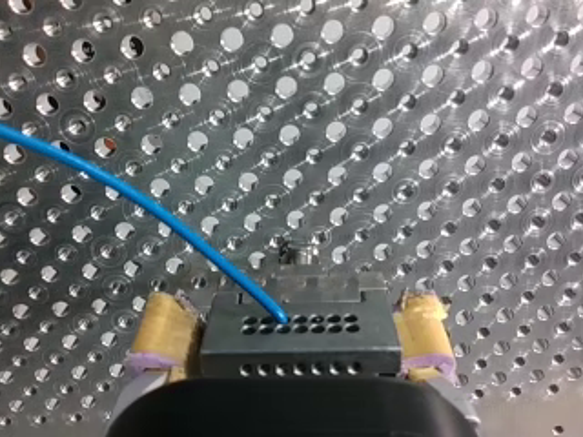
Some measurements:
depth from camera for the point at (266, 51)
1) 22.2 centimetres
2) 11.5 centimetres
1
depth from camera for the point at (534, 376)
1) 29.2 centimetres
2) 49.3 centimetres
1
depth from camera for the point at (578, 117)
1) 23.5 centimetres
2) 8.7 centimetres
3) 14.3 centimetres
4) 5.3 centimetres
1
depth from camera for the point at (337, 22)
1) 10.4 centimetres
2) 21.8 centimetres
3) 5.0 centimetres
2
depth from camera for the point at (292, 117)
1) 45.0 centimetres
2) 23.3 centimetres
2
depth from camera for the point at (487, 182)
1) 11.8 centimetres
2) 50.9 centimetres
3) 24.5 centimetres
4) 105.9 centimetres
3
